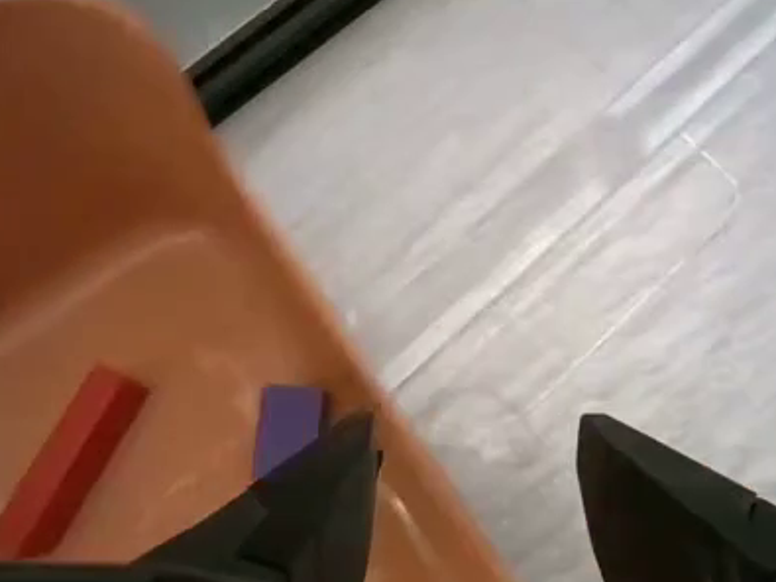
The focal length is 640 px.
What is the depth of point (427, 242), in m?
0.279
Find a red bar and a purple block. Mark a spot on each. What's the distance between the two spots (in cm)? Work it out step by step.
Red bar: at (28, 529), depth ≈ 24.0 cm
Purple block: at (293, 404), depth ≈ 25.1 cm
Gap across the image ≈ 11.0 cm
Depth gap = 25.1 − 24.0 = 1.1 cm
Straight-line distance = √(gap across the image² + depth gap²) = √(11.0² + 1.1²) = 11.1 cm
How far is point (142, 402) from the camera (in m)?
0.267
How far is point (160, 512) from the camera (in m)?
0.259
